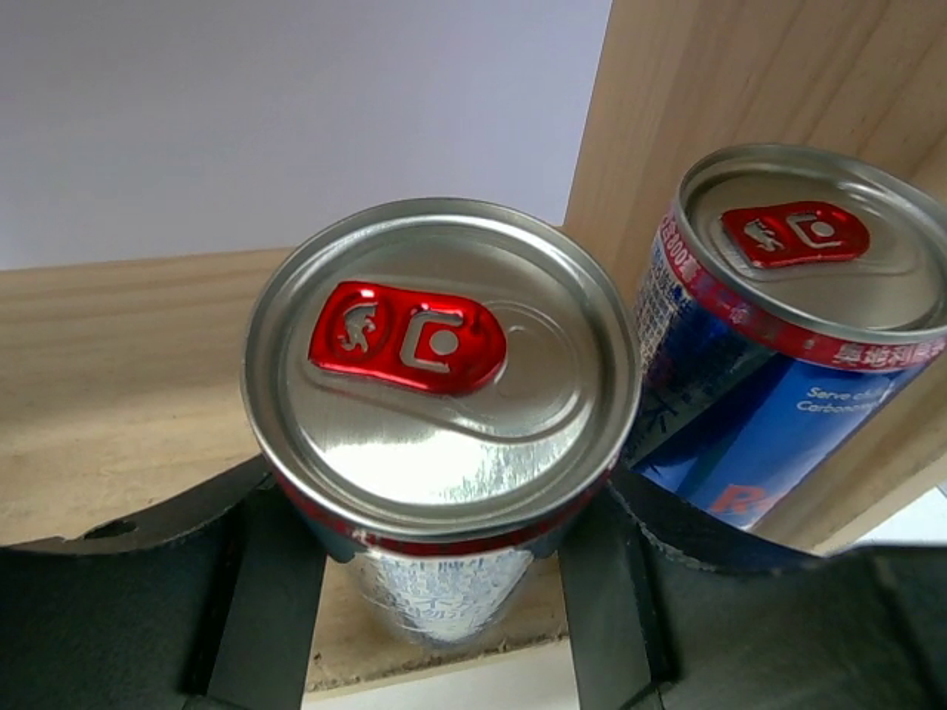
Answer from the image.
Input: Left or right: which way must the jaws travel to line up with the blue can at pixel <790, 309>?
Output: Relative to my fingers, the blue can at pixel <790, 309> is on my right.
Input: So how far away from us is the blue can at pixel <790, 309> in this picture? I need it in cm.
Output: Seen from the camera, the blue can at pixel <790, 309> lies at a depth of 8.4 cm.
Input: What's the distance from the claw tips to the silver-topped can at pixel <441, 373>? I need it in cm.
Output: The silver-topped can at pixel <441, 373> sits 6.7 cm from the gripper's fingertips.
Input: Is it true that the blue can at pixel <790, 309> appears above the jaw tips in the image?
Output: Yes.
